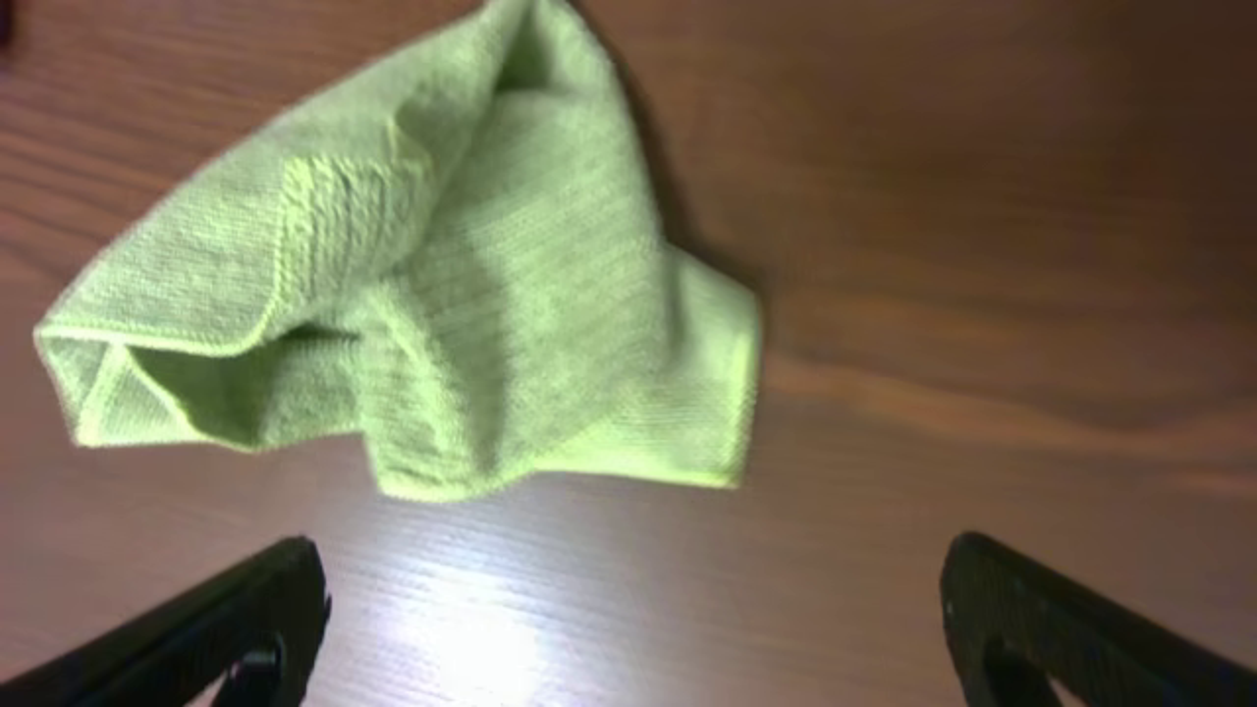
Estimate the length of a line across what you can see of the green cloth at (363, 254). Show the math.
True size: about 17.0 cm
Edge pixels: (85, 269), (662, 240)
Apparent size = sqrt((662 - 85)^2 + (269 - 240)^2) = 578 px
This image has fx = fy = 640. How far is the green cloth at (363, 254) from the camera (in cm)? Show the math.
Depth = focal length * true size / apparent size = 640 * 17.0 / 578 = 18.8 cm
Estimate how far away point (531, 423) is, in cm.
21.2
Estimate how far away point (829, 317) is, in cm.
21.6
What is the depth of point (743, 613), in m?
0.22
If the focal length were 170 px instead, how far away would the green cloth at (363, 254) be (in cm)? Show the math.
Depth = focal length * true size / apparent size = 170 * 17.0 / 578 = 5.0 cm
